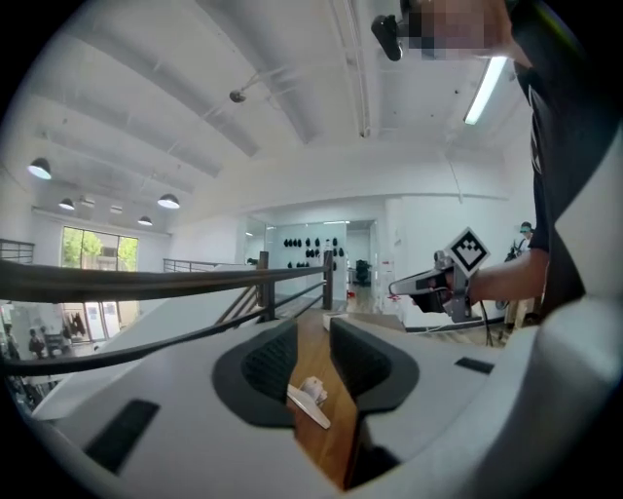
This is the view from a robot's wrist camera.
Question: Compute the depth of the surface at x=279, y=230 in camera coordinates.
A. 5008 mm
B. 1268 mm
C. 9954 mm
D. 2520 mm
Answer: A.

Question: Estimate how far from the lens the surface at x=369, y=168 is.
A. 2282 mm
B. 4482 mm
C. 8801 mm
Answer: A.

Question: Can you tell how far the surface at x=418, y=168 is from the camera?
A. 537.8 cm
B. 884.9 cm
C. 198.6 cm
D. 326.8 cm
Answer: C.

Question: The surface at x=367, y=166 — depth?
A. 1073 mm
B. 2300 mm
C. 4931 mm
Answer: B.

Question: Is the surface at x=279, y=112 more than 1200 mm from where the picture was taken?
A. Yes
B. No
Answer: A.

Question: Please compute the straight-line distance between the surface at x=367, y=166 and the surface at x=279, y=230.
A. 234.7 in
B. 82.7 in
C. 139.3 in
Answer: C.

